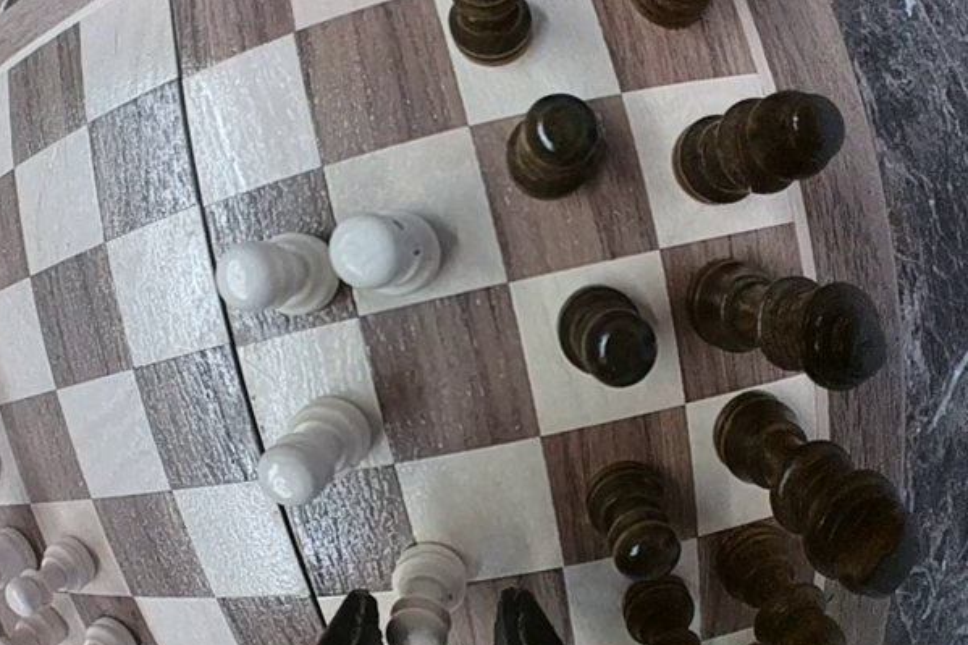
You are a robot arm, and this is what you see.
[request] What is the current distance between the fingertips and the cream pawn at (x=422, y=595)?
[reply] 0.6 centimetres.
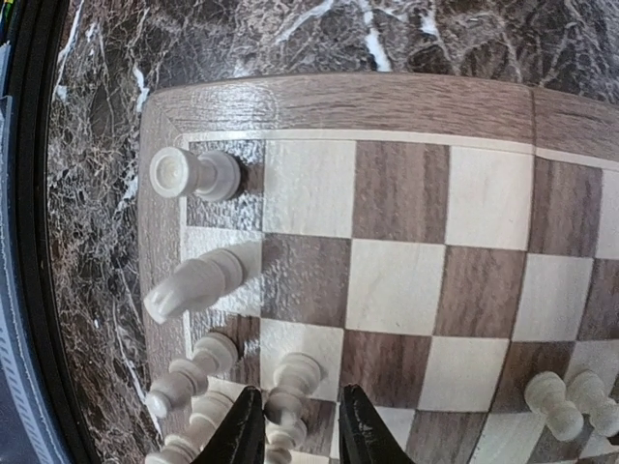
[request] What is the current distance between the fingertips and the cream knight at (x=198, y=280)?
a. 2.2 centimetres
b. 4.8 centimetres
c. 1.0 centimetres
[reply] b. 4.8 centimetres
